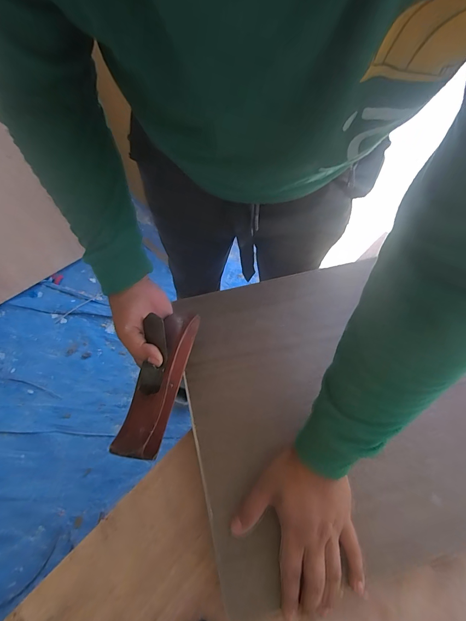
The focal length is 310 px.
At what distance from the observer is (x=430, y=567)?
1.125 feet

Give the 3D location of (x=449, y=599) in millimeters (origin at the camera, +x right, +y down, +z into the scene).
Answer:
(235, 313, 333)

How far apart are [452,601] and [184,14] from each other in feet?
1.84

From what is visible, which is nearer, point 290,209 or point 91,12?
point 91,12

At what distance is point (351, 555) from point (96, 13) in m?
0.50

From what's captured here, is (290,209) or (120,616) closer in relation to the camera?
(120,616)

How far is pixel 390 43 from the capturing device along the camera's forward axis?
0.16 meters

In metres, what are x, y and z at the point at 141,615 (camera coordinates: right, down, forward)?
(-0.101, 0.335, 0.339)

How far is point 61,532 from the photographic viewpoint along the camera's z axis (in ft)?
2.90

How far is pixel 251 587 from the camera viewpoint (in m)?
0.33

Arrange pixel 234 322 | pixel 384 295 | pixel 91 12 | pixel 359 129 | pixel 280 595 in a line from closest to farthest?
pixel 91 12 < pixel 359 129 < pixel 384 295 < pixel 280 595 < pixel 234 322

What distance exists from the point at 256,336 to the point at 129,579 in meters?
0.33

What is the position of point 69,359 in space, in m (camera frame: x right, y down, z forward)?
(-0.594, 0.180, 1.117)

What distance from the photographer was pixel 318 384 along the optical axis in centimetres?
41.5

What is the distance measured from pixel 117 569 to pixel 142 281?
344mm

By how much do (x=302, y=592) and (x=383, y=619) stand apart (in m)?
0.10

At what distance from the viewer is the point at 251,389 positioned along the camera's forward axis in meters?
0.42

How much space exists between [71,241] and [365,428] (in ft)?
4.56

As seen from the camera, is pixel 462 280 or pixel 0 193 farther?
pixel 0 193

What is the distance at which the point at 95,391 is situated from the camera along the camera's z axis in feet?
3.54

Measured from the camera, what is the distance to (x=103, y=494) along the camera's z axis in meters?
0.92

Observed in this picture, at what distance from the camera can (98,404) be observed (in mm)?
1062

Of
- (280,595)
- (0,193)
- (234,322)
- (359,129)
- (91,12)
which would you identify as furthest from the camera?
(0,193)
